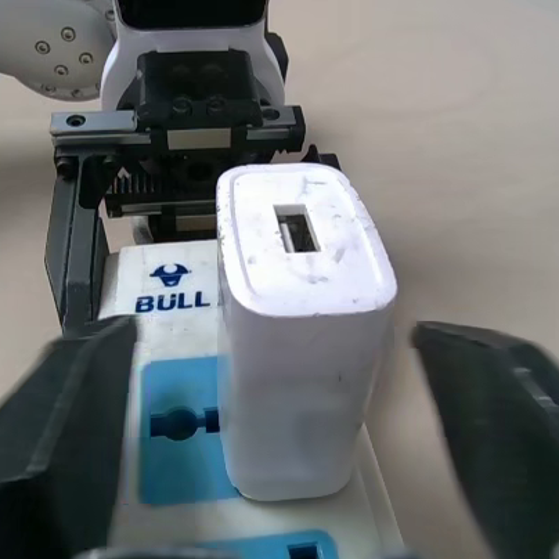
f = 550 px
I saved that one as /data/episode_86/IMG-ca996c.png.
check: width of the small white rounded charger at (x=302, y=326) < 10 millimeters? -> no
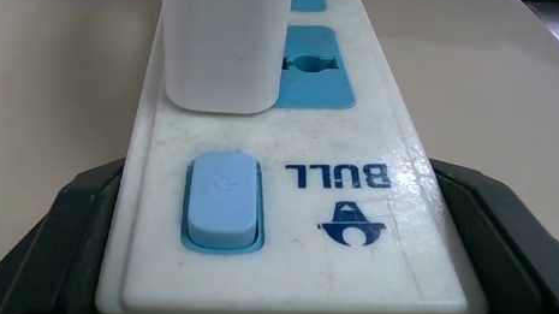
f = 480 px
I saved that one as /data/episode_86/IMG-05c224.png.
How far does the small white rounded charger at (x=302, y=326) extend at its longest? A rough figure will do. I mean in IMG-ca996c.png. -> ~68 millimeters
